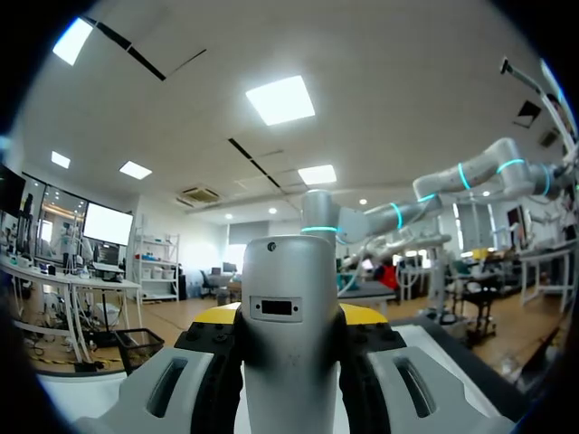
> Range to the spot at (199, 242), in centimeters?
548 centimeters
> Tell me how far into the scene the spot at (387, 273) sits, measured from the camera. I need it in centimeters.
380 centimeters
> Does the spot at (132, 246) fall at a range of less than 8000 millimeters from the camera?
yep
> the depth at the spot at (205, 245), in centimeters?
568 centimeters
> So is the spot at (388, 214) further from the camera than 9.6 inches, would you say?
yep
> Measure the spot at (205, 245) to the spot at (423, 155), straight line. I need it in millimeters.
6199 millimeters
